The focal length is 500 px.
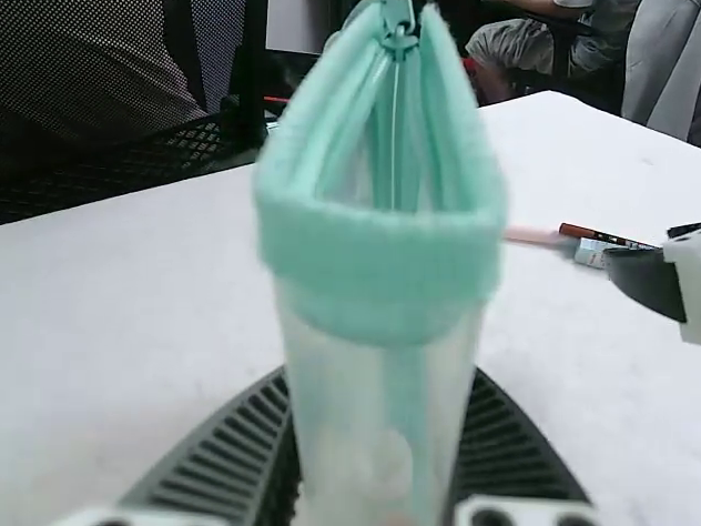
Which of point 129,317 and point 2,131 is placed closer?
point 129,317

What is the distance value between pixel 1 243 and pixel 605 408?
454mm

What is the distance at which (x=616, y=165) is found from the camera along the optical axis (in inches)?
18.25

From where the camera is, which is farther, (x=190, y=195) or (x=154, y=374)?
(x=190, y=195)

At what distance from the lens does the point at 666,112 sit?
1.016m

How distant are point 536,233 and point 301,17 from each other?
195.8 cm

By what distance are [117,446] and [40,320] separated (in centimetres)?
12.9

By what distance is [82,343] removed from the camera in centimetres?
32.1

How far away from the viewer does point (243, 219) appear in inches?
16.57

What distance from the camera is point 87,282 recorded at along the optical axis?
367 mm

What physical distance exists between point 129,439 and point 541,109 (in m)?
0.526

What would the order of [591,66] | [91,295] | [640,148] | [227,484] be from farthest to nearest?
[591,66] → [640,148] → [91,295] → [227,484]

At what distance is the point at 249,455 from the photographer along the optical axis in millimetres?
108

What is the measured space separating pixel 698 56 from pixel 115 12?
0.988m

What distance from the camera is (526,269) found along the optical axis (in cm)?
36.0

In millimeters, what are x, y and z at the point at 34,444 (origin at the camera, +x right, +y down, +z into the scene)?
(-168, 96, 267)

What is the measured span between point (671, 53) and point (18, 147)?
1.146 m

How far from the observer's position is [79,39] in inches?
21.58

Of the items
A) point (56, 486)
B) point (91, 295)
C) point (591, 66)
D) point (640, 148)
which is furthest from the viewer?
point (591, 66)

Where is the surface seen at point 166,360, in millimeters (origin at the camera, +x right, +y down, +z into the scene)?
(-112, 59, 306)

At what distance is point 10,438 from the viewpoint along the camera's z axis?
0.889 ft

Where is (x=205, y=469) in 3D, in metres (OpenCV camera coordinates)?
(-0.030, 0.042, 0.103)
